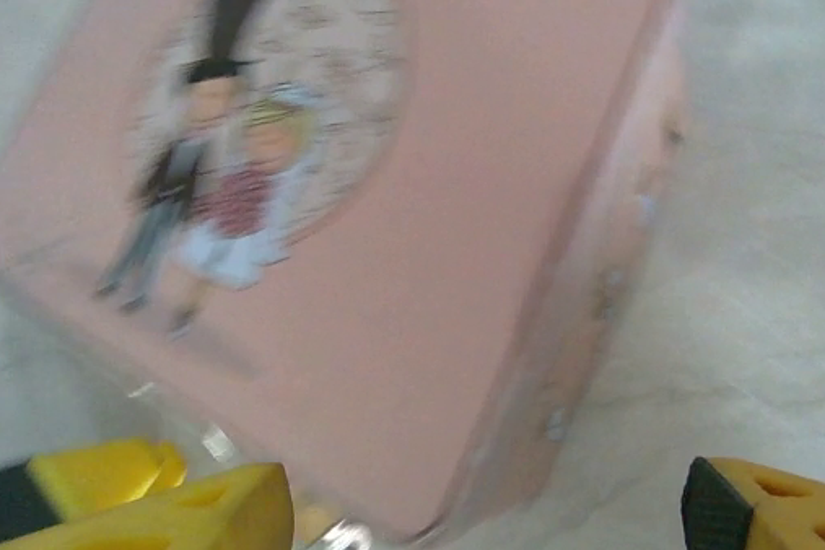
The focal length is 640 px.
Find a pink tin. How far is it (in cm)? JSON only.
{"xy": [329, 176], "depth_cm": 20.3}
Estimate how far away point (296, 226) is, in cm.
20.2
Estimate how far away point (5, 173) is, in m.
0.26
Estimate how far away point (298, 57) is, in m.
0.22
